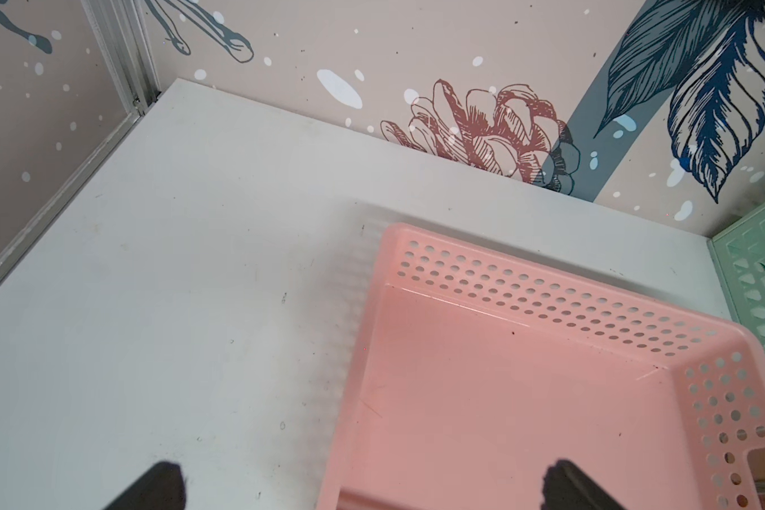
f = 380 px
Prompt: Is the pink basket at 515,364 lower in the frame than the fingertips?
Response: no

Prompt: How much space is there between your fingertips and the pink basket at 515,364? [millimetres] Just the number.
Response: 313

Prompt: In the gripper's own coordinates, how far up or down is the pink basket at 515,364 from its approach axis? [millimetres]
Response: 164 down

